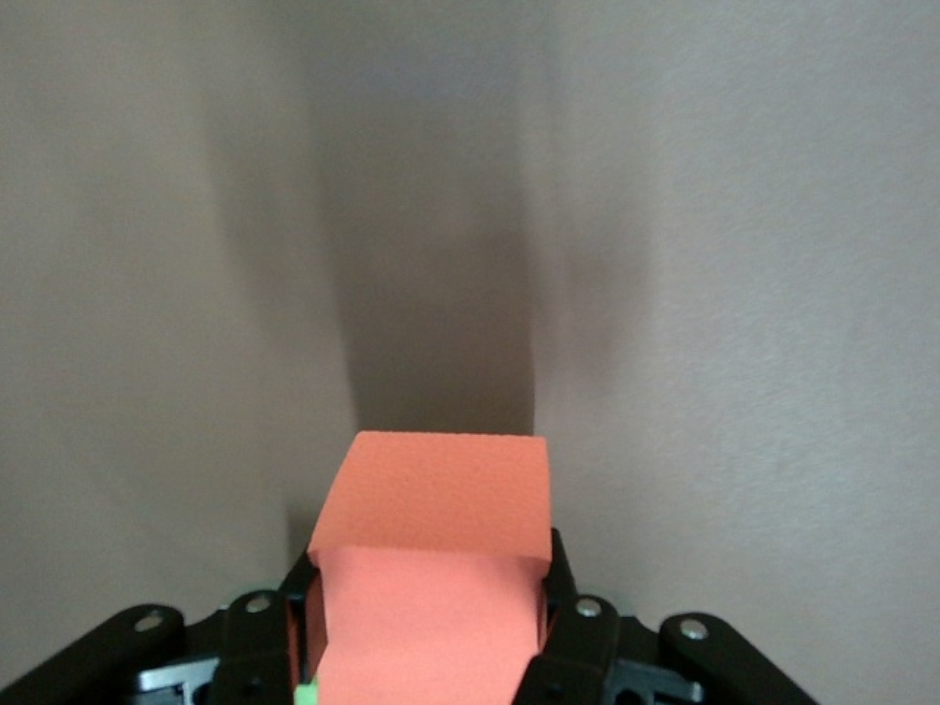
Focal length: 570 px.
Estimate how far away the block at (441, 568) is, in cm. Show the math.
Physical span ~ 5.4 cm
Edges: (317, 568), (548, 568)
Span in pixels = 548 - 317 = 231 px
Distance = focal length * physical span / span in pixels = 570 * 5.4 / 231 = 13.3 cm
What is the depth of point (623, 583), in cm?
21.0
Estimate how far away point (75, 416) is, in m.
0.26
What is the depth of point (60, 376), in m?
0.25
